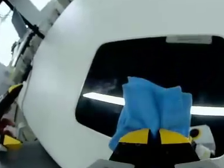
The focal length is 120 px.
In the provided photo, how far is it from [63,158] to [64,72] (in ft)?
0.652

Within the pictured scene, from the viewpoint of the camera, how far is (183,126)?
0.313 ft

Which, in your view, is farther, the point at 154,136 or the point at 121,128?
the point at 121,128

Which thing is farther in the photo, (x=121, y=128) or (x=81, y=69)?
(x=81, y=69)

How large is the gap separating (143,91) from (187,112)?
4.9 cm

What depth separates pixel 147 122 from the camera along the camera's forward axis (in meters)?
0.110

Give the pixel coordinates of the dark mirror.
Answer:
(156, 71)

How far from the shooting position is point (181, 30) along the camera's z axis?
159 mm

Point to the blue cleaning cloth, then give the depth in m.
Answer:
(153,106), 0.114 m

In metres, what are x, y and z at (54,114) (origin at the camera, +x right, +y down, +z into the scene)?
(-0.142, 0.072, 0.268)

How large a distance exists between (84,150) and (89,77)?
12.7 centimetres

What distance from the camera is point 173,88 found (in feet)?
0.360

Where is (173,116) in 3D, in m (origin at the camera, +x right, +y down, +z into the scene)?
(0.053, 0.030, 0.098)

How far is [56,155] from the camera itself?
0.221 m

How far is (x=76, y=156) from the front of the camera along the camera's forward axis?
0.187 metres

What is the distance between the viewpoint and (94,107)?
0.191 metres

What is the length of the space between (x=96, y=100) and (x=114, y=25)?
0.177 m

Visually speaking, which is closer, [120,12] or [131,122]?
[131,122]

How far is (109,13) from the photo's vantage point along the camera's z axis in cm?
31.2
